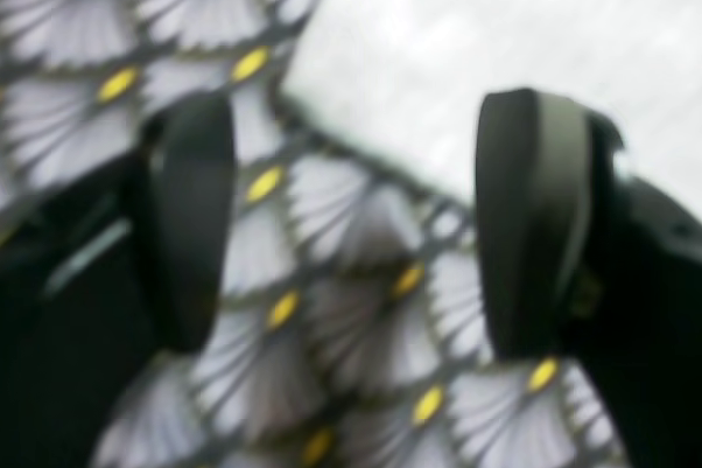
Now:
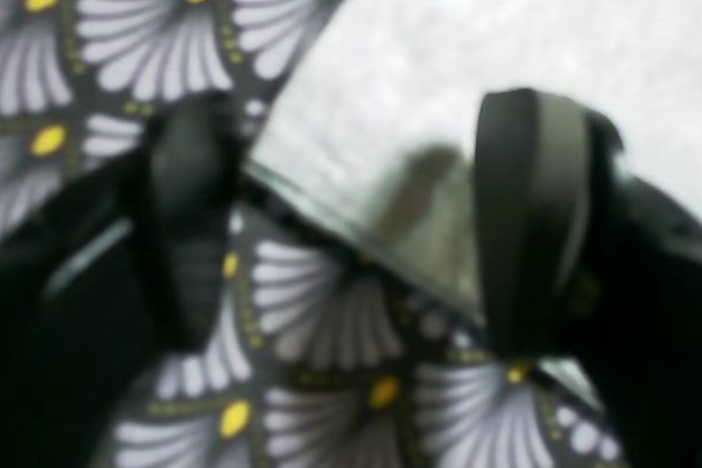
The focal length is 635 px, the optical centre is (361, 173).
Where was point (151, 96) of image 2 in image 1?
[193, 44]
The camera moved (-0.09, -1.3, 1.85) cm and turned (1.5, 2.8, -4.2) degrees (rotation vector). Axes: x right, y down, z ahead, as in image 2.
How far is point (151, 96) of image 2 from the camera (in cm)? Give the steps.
Match in image 1: (193, 44)
Lens distortion: small
With the camera's turn undone = (193, 44) rotated by (-1.5, -2.8, 4.2) degrees = (170, 46)
Parallax in y = 46 - 96 = -50 px
Pixels from centre = 46 - 173 = -127 px
Depth = (focal length × move down - pixels from centre × move ahead) / parallax = (635 × (-1.3) - (-127) × 1.85) / (-50) = (-825.5 - (-234.95)) / (-50) = -590.55 / (-50) = 11.8 cm
